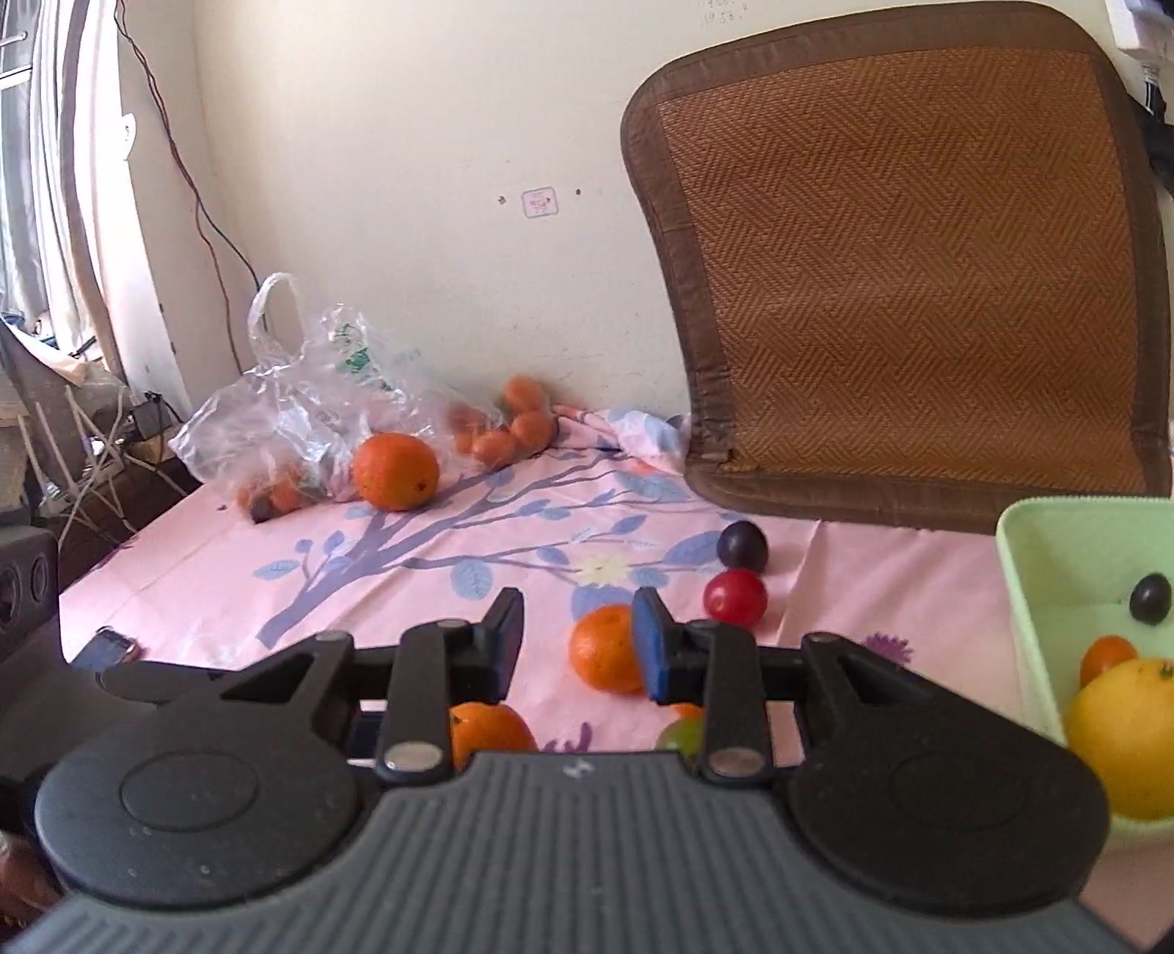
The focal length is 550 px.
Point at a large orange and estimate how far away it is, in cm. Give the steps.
Pixel: (397, 470)
Edge pixels: (395, 432), (395, 512)
Span in pixels = 512 - 432 = 80 px
Physical span ≈ 6.2 cm
Depth = focal length · physical span / span in pixels = 550 · 6.2 / 80 = 42.6 cm
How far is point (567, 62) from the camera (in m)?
0.344
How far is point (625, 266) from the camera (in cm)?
41.5
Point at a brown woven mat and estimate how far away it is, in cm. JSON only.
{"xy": [903, 278], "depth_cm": 29.3}
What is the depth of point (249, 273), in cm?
68.0
